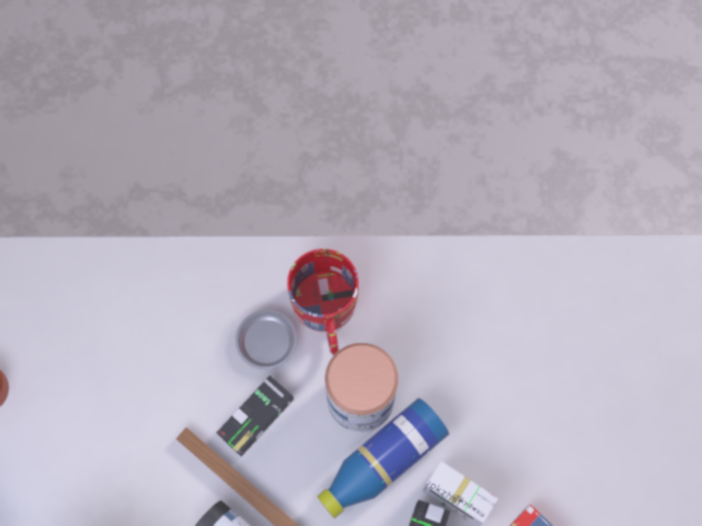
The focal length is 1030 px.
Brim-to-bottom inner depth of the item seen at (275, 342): 9 millimetres
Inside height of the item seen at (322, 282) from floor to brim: 69 millimetres
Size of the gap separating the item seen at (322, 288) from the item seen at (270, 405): 61 millimetres
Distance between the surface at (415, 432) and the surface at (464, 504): 88 millimetres
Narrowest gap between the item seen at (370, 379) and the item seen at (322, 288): 12 millimetres
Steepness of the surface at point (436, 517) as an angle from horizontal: 0 deg
